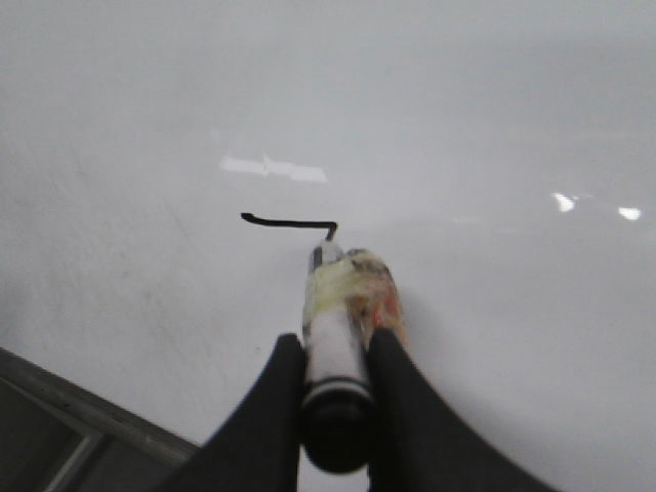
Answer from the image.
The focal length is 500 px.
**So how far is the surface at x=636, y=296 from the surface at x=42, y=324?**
325 millimetres

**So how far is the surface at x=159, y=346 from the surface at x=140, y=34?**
161 millimetres

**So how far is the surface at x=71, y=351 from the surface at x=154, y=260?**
100 millimetres

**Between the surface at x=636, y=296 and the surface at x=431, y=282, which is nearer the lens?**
the surface at x=636, y=296

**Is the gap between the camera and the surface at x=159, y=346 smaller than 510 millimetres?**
yes

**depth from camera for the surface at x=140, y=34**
249 millimetres

